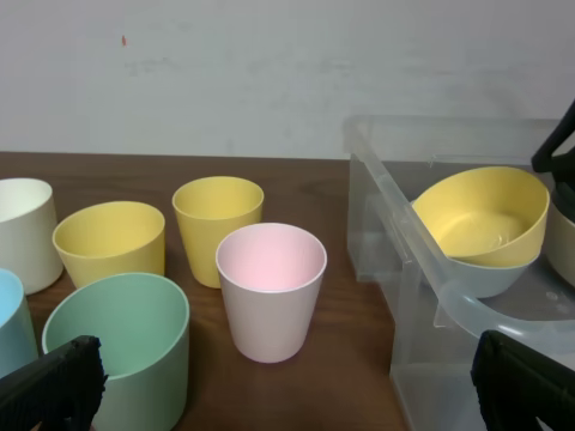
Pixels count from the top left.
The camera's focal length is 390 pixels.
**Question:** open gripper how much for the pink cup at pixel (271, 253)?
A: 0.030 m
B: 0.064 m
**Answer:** B

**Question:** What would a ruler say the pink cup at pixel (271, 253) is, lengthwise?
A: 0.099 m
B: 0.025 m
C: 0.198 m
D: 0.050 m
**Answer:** A

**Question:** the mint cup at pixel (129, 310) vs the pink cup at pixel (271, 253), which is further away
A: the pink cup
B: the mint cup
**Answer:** A

